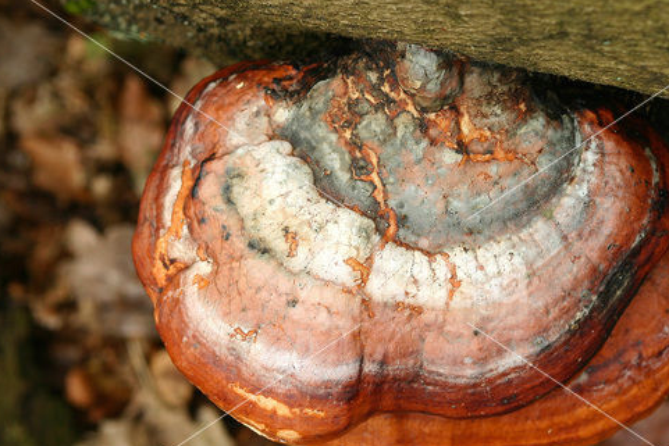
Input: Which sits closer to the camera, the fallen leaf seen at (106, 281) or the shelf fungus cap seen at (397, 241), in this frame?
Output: the shelf fungus cap
